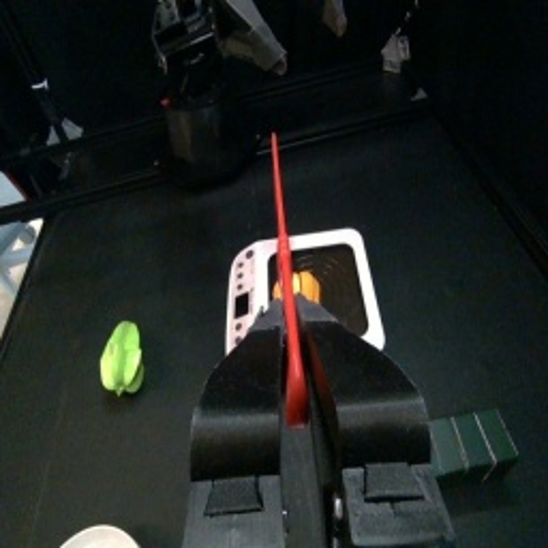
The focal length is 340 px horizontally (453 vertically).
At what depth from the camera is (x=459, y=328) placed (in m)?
0.40

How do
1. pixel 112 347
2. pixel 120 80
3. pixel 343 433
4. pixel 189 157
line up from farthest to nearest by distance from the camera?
pixel 120 80 → pixel 189 157 → pixel 112 347 → pixel 343 433

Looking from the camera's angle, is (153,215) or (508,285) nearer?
(508,285)

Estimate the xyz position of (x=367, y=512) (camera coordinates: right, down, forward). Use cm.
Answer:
(1.9, 3.7, 6.9)

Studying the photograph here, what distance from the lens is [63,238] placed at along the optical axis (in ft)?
1.97

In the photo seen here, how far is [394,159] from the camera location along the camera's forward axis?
601 millimetres

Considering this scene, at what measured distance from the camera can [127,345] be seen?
406mm

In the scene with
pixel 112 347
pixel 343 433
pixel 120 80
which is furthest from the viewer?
pixel 120 80

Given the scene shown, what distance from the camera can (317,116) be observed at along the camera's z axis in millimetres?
688

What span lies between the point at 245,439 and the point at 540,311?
0.46 meters

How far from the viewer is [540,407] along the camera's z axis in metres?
0.34

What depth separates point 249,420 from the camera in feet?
0.24

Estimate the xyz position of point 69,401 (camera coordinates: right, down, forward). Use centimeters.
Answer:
(-25.6, 11.9, 41.8)

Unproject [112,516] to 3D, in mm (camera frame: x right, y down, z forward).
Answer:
(-164, 184, 337)

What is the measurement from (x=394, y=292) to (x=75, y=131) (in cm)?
69.5

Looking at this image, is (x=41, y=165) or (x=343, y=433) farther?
(x=41, y=165)

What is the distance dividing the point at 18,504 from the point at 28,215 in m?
0.43

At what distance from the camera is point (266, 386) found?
8.4 centimetres

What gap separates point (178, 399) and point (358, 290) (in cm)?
24.0

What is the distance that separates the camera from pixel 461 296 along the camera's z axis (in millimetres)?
424

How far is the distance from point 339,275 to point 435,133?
0.35m

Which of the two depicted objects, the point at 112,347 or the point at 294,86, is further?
the point at 294,86

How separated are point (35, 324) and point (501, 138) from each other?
729 millimetres
